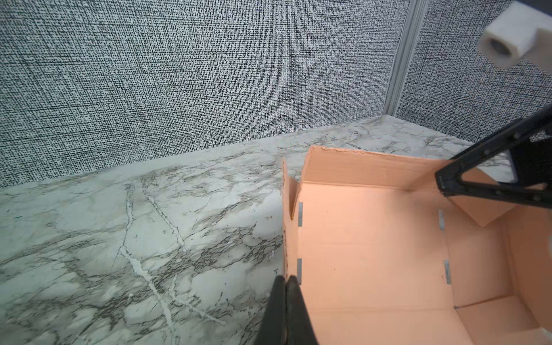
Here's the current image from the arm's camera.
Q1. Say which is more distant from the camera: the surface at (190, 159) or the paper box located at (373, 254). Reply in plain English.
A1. Of the pair the surface at (190, 159) and the paper box located at (373, 254), the one farther out is the surface at (190, 159).

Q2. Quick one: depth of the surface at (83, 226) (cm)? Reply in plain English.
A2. Along the camera's viewing axis, the surface at (83, 226) is 27.1 cm out.

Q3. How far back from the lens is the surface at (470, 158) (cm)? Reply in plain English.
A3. Measured from the camera, the surface at (470, 158) is 13.4 cm away.

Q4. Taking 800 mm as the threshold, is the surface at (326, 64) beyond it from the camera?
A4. no

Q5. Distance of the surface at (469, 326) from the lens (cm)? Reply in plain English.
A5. The depth of the surface at (469, 326) is 16.3 cm.

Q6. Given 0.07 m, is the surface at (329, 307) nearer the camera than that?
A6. no

